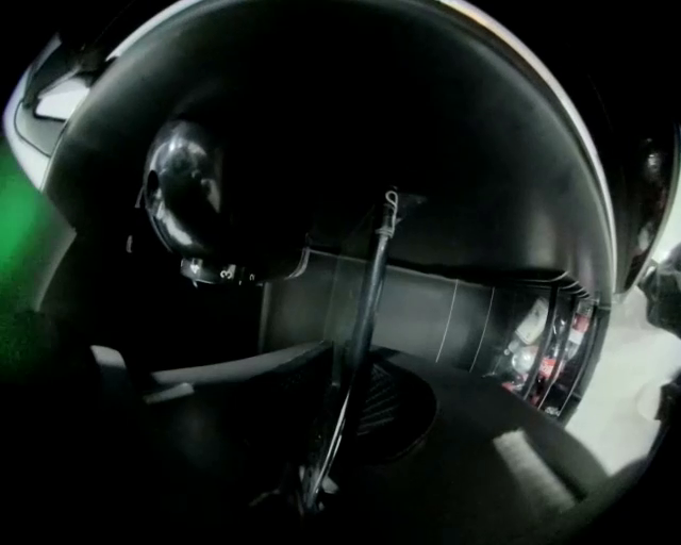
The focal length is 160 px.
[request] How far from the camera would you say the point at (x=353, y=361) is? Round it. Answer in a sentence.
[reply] The z-distance from the camera to the point at (x=353, y=361) is 0.08 m.
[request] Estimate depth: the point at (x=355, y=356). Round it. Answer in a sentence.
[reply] From the viewpoint of this photo, the point at (x=355, y=356) is 0.09 m away.
